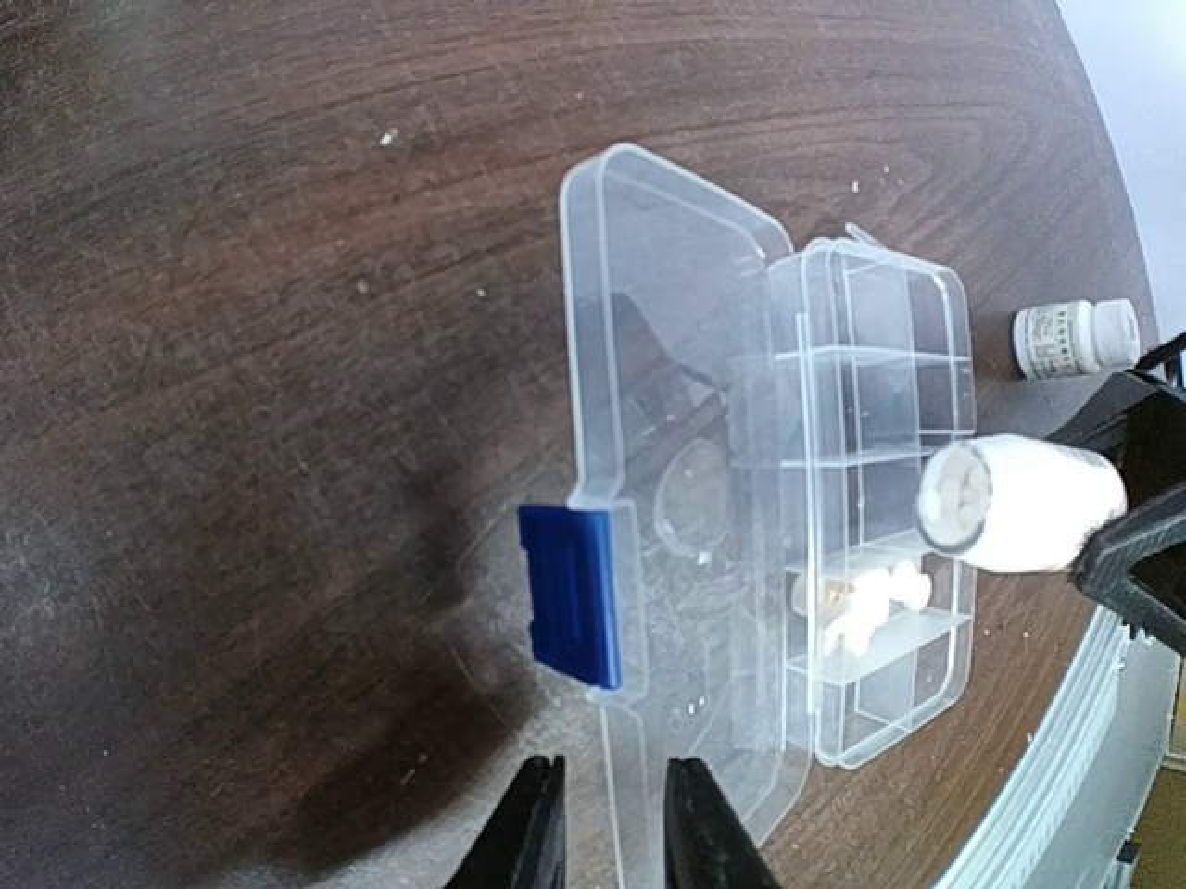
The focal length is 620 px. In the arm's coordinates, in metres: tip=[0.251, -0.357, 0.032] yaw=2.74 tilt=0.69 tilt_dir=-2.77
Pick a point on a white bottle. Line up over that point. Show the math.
White bottle: at (1010, 504)
Spot straight below the gripper: (552, 737)
Gap right in the image ≈ 0.079 m
Gap up in the image ≈ 0.046 m
Image right, in the arm's axes = (cos(yaw), sin(yaw)) = (cos(2.74), sin(2.74)) = (-0.920, 0.391)
Image up, in the arm's axes = (-sin(yaw), cos(yaw)) = (-0.391, -0.920)
Move = gap right · image right + gap up · image up = 0.079 · (-0.920, 0.391) + 0.046 · (-0.391, -0.920) = (-0.091, -0.011) m
New position = tip + move = (0.251, -0.357) + (-0.091, -0.011) = (0.160, -0.368) m
Length of the move = √((-0.091)² + (-0.011)²) = 0.092 m
Already lined up (within 0.02 m)? 0.092 ≥ 0.02, so no
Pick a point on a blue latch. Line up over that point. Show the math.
Blue latch: at (566, 541)
Spot straight below the gripper: (552, 737)
Gap right in the image ≈ -0.013 m, after correcting for the viewing angle (in raw pixels, the point is right of the landing spot)
Gap up in the image ≈ 0.042 m
Image right, in the arm's axes = (cos(yaw), sin(yaw)) = (cos(2.74), sin(2.74)) = (-0.920, 0.391)
Image up, in the arm's axes = (-sin(yaw), cos(yaw)) = (-0.391, -0.920)
Move = gap right · image right + gap up · image up = -0.013 · (-0.920, 0.391) + 0.042 · (-0.391, -0.920) = (-0.004, -0.044) m
New position = tip + move = (0.251, -0.357) + (-0.004, -0.044) = (0.247, -0.401) m
Length of the move = √((-0.004)² + (-0.044)²) = 0.044 m
Already lined up (within 0.02 m)? 0.044 ≥ 0.02, so no
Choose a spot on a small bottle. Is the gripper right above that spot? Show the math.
Small bottle: at (1077, 338)
Spot straight below the gripper: (552, 737)
Gap right in the image ≈ 0.199 m
Gap up in the image ≈ 0.105 m
Image right, in the arm's axes = (cos(yaw), sin(yaw)) = (cos(2.74), sin(2.74)) = (-0.920, 0.391)
Image up, in the arm's axes = (-sin(yaw), cos(yaw)) = (-0.391, -0.920)
Move = gap right · image right + gap up · image up = 0.199 · (-0.920, 0.391) + 0.105 · (-0.391, -0.920) = (-0.224, -0.019) m
New position = tip + move = (0.251, -0.357) + (-0.224, -0.019) = (0.027, -0.376) m
Length of the move = √((-0.224)² + (-0.019)²) = 0.225 m
Lined up (within 0.02 m)? 0.225 ≥ 0.02, so no
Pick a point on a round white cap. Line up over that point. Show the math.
Round white cap: at (1118, 334)
Spot straight below the gripper: (552, 737)
Gap right in the image ≈ 0.204 m
Gap up in the image ≈ 0.106 m
Image right, in the arm's axes = (cos(yaw), sin(yaw)) = (cos(2.74), sin(2.74)) = (-0.920, 0.391)
Image up, in the arm's axes = (-sin(yaw), cos(yaw)) = (-0.391, -0.920)
Move = gap right · image right + gap up · image up = 0.204 · (-0.920, 0.391) + 0.106 · (-0.391, -0.920) = (-0.229, -0.018) m
New position = tip + move = (0.251, -0.357) + (-0.229, -0.018) = (0.022, -0.375) m
Length of the move = √((-0.229)² + (-0.018)²) = 0.230 m
Already lined up (within 0.02 m)? 0.230 ≥ 0.02, so no
